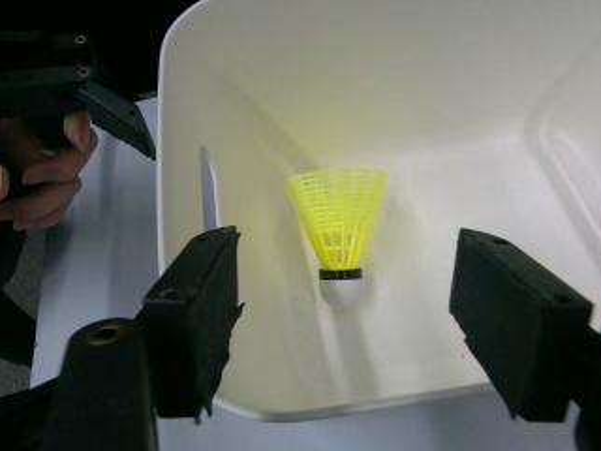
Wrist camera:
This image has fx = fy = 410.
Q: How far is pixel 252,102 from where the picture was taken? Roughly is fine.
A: It's 9in away.
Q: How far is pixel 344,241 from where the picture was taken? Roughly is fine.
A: It's 9in away.
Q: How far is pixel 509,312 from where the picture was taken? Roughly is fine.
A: It's 3in away.
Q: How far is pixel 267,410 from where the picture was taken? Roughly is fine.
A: It's 4in away.
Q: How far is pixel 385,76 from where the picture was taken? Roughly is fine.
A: It's 10in away.
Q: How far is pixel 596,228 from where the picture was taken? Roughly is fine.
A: It's 10in away.
